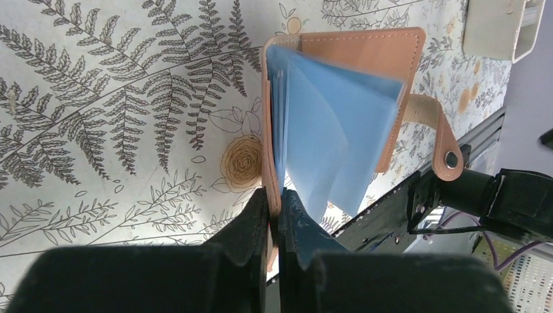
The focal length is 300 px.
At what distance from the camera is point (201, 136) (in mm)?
180

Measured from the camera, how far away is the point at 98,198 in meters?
0.15

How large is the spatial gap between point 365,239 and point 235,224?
29.4cm

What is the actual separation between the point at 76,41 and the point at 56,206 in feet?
0.25

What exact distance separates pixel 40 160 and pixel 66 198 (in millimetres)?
21

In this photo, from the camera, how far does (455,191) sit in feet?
1.39

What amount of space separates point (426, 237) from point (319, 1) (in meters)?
0.43

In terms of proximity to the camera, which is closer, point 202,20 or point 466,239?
point 202,20

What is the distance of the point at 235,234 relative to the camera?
3.41 inches

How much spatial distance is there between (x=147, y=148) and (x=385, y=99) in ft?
0.40

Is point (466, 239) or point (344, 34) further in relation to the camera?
point (466, 239)

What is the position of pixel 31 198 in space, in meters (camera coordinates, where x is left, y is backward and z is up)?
(0.108, -0.133, -0.019)

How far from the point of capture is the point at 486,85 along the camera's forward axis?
0.51 m

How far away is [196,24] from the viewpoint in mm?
161

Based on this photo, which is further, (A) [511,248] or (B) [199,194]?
(A) [511,248]

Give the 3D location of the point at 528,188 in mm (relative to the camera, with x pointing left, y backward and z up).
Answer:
(-305, -357, -39)

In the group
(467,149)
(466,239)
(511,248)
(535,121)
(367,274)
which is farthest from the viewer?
(511,248)

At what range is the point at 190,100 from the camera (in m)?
0.17

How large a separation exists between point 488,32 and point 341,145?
360 mm

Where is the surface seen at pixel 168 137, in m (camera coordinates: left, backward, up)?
(0.059, -0.167, 0.010)

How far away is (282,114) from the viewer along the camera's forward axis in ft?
0.42

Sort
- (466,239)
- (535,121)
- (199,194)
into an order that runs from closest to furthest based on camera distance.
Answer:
(199,194)
(535,121)
(466,239)

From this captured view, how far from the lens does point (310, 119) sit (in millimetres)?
142
